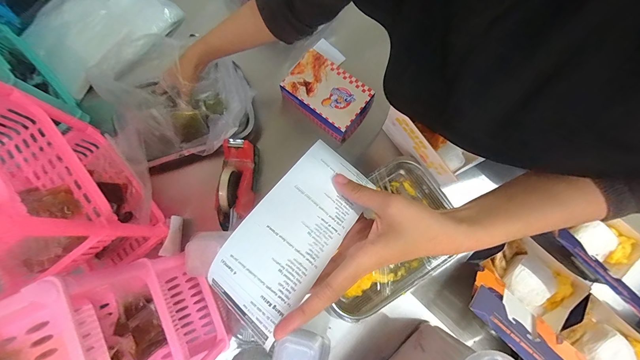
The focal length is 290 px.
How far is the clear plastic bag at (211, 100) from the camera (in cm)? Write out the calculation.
Endpoints: (141, 35), (207, 155)
Real size ≈ 28.9 cm
Apparent size = √((207 − 141)² + (155 − 35)²) = 137 px
Depth = focal length × real size ÷ apparent size = 290 × 28.9 ÷ 137 = 61.2 cm
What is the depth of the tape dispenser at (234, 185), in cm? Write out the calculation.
Endpoints: (240, 139), (232, 230)
Real size ≈ 18.7 cm
Apparent size = √((240 − 232)² + (230 − 139)²) = 91 px
Depth = focal length × real size ÷ apparent size = 290 × 18.7 ÷ 91 = 59.6 cm
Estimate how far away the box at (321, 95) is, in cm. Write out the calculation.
Endpoints: (293, 67), (361, 121)
Real size ≈ 19.5 cm
Apparent size = √((361 − 293)² + (121 − 67)²) = 87 px
Depth = focal length × real size ÷ apparent size = 290 × 19.5 ÷ 87 = 65.0 cm
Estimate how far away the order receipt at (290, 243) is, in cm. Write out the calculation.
Endpoints: (344, 159), (233, 312)
Real size ≈ 17.2 cm
Apparent size = √((344 − 233)² + (312 − 159)²) = 189 px
Depth = focal length × real size ÷ apparent size = 290 × 17.2 ÷ 189 = 26.4 cm
